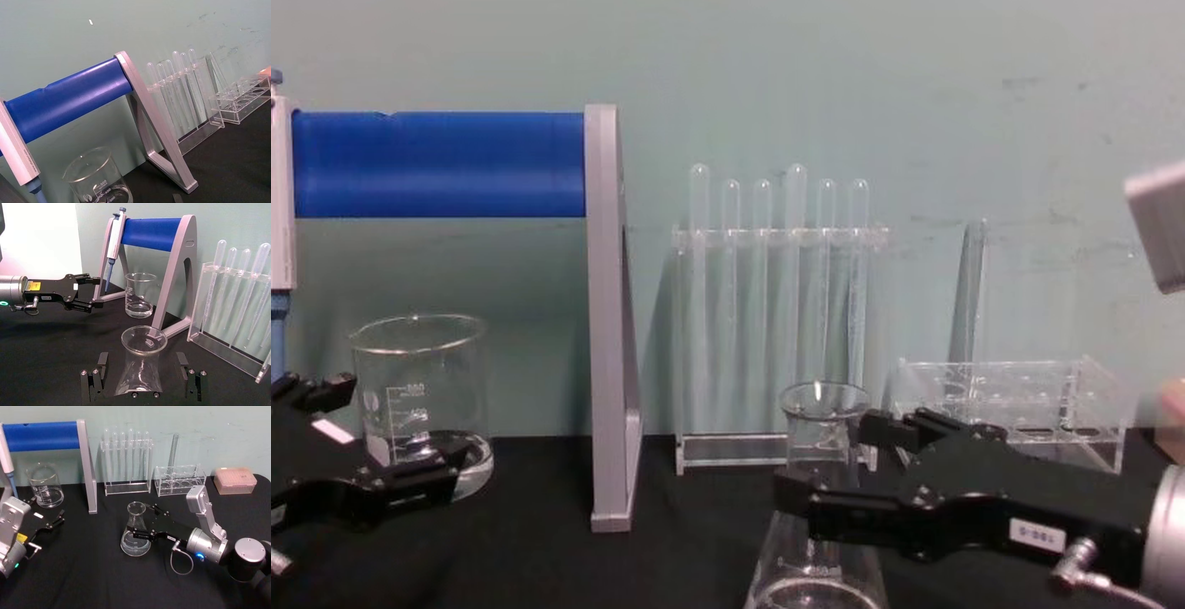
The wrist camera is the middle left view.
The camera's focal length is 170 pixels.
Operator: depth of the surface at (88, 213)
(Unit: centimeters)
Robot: 81.0 centimeters.
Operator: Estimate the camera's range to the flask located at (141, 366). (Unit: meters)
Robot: 0.153 meters.
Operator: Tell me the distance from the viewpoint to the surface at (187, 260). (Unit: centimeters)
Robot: 35.8 centimeters.
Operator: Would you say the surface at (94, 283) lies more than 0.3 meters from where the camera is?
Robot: Yes.
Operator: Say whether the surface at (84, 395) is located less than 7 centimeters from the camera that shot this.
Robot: No.
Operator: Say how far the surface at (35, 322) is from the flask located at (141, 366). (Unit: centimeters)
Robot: 40.4 centimeters.
